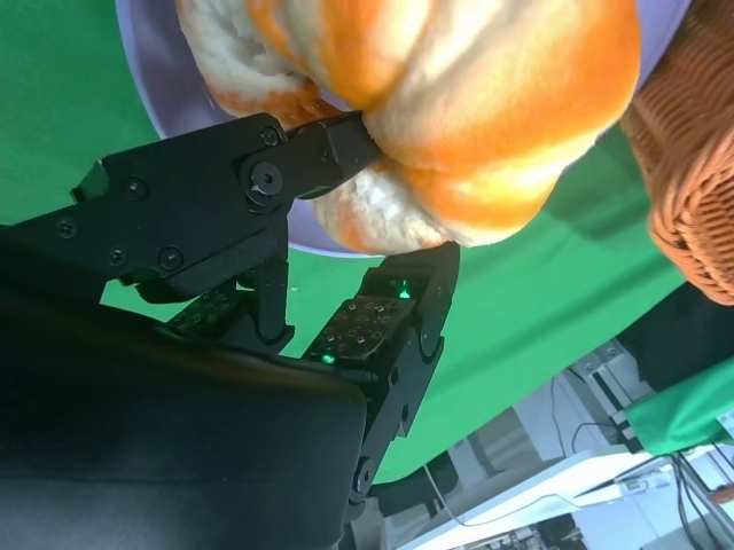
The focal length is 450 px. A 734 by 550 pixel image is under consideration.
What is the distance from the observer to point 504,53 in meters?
0.073

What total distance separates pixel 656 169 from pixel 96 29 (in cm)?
19.2

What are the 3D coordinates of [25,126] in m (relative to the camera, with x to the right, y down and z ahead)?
(-0.109, -0.047, 0.139)

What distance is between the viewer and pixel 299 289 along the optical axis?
0.242 metres

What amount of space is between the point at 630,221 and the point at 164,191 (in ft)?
1.019

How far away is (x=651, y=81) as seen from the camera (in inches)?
7.24

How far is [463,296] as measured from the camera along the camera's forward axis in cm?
30.0

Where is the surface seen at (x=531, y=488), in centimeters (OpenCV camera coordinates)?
(25.3, 34.3, 70.5)

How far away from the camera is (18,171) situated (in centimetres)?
14.7

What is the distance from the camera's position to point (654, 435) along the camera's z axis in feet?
2.029

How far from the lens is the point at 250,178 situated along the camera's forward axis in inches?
2.99

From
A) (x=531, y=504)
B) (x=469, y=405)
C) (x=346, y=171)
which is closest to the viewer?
(x=346, y=171)

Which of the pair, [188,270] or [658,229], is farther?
[658,229]

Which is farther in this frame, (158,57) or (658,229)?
(658,229)

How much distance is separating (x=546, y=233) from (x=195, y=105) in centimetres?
22.0

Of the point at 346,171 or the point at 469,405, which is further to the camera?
the point at 469,405

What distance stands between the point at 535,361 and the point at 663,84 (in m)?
0.295

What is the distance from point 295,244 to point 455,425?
0.359 metres

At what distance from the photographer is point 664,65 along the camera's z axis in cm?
18.0

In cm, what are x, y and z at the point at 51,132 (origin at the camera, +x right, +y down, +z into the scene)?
(-10.4, -4.6, 14.3)

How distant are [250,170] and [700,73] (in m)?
0.174

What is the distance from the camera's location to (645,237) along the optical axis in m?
0.321

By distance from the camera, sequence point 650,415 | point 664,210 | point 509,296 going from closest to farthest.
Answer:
point 664,210 < point 509,296 < point 650,415
